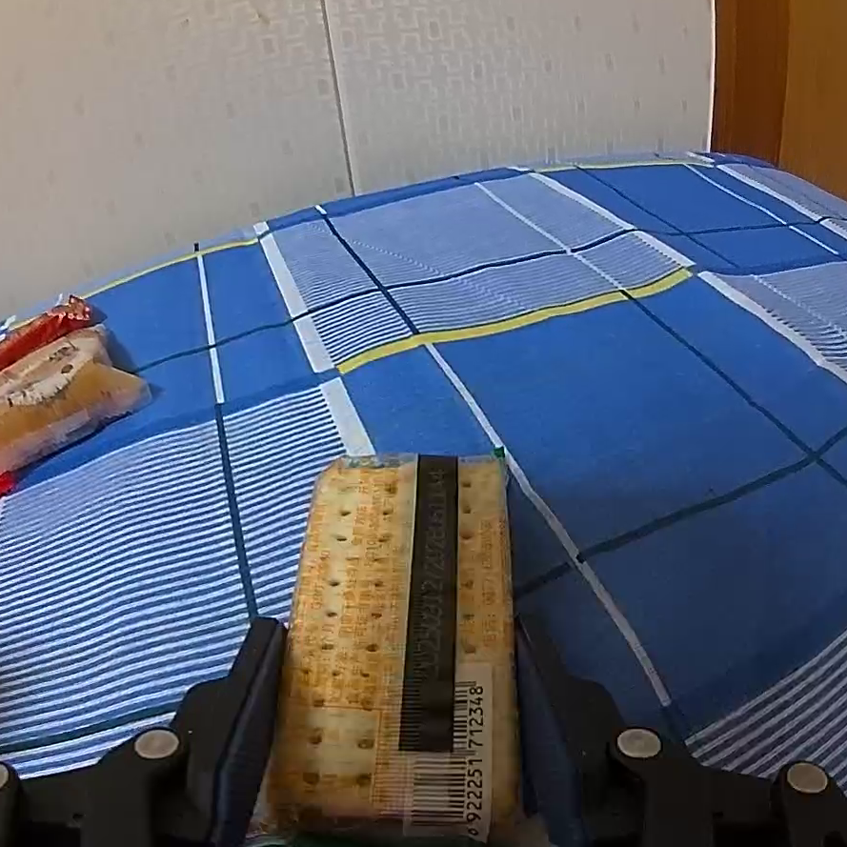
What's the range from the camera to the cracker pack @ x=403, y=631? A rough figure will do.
11 cm
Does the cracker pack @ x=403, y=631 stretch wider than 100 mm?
no
